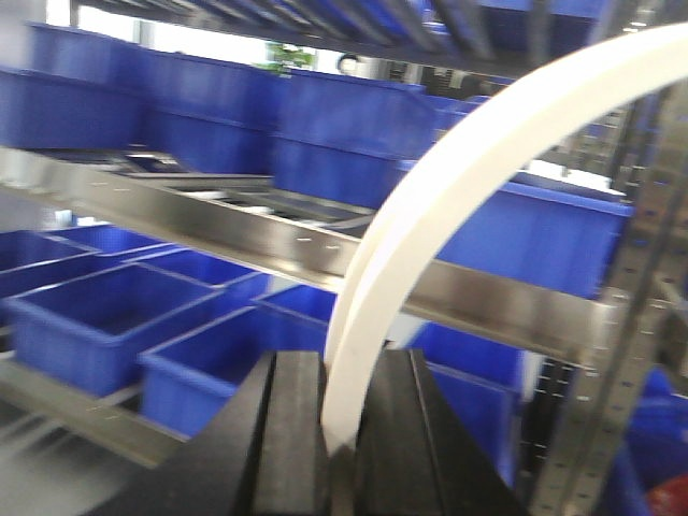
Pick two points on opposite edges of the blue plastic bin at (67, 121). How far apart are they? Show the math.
Actual size ~ 17.9 cm
Edge pixels: (65, 147), (72, 79)
Apparent size = sqrt((72 - 65)**2 + (147 - 79)**2) = 68 px
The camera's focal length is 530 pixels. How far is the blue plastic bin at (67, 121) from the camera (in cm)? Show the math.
Distance = focal length * actual size / apparent size = 530 * 17.9 / 68 = 139.5 cm
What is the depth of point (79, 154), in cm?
150.4
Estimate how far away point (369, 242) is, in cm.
11.5
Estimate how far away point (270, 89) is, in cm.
168.7
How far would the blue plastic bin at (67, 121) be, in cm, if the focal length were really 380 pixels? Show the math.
Distance = focal length * actual size / apparent size = 380 * 17.9 / 68 = 100.0 cm
